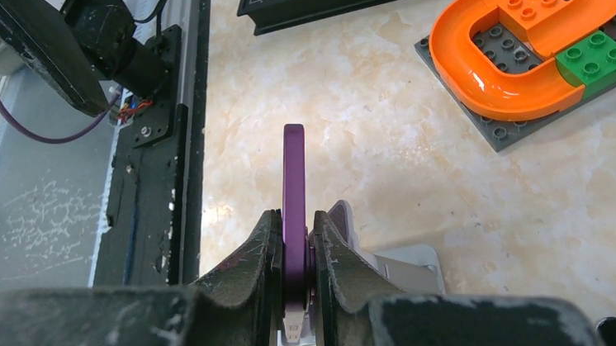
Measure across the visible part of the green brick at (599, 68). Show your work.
Actual size ≈ 3.6 cm
Edges: (582, 39), (609, 85)
Size in the image = √((609 − 582)² + (85 − 39)²) = 53 px
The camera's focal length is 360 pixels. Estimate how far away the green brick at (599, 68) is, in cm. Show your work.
Depth = focal length × actual size / size in the image = 360 × 3.6 / 53 = 24.5 cm
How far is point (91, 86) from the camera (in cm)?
13.4
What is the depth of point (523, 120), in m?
0.261
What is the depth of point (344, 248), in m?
0.101
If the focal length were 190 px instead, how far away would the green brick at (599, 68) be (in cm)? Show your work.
Depth = focal length × actual size / size in the image = 190 × 3.6 / 53 = 12.9 cm
